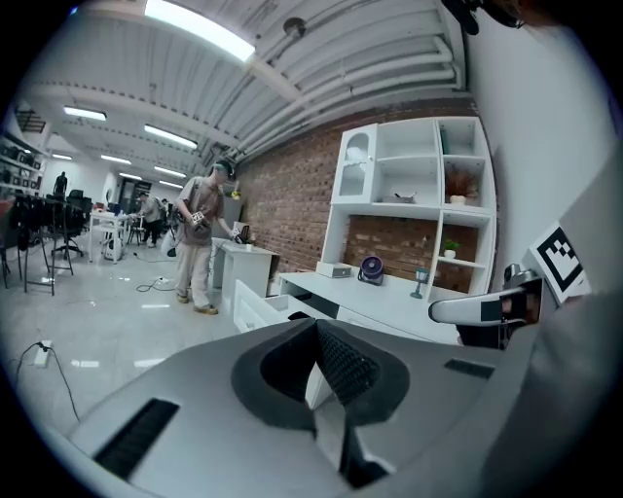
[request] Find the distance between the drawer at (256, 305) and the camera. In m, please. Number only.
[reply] 0.48
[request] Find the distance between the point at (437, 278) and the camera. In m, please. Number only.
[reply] 0.82
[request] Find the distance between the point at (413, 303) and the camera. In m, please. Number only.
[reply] 0.64
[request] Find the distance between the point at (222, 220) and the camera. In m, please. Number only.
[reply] 1.50
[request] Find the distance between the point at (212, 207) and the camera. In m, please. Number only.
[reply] 1.32
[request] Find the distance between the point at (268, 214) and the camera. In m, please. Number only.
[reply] 2.12
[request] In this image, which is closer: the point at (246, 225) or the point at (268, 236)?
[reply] point at (268, 236)
